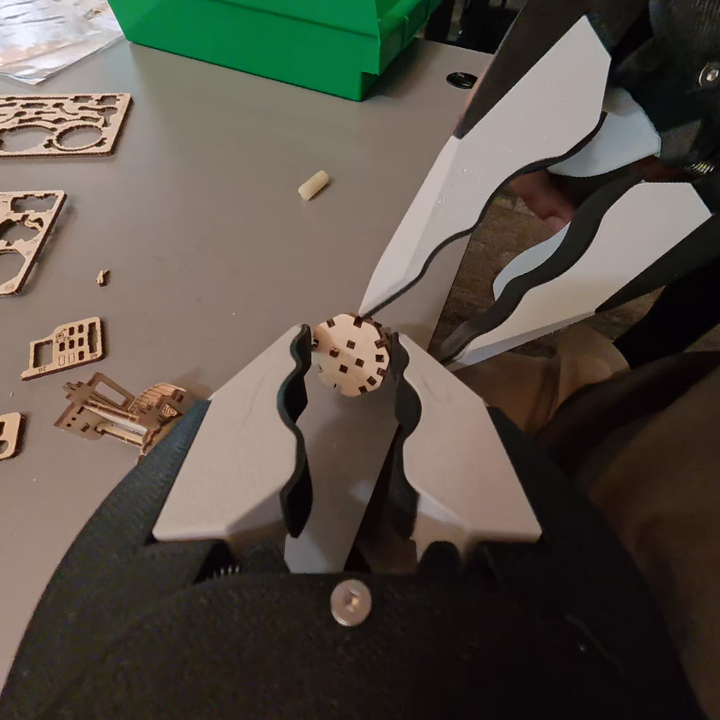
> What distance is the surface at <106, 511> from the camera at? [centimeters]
Around 6.5 centimeters.
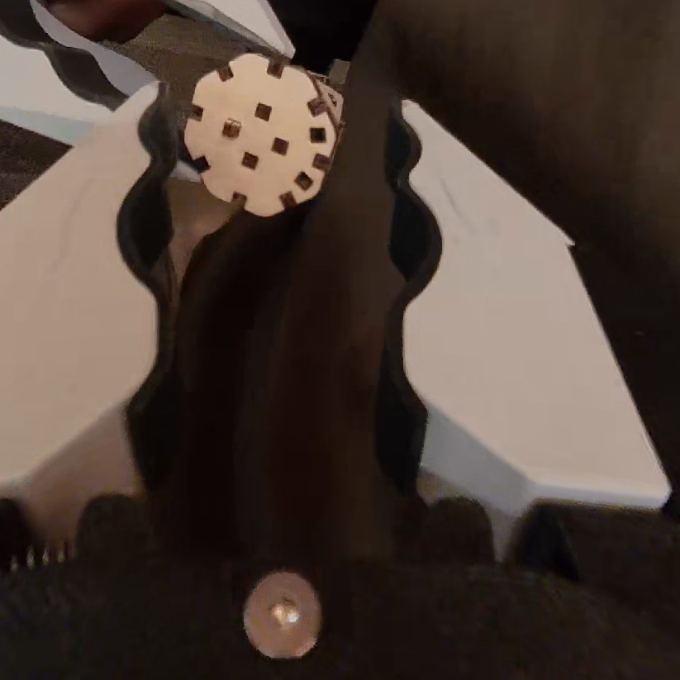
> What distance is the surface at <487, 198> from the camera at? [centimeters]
Around 10.0 centimeters.
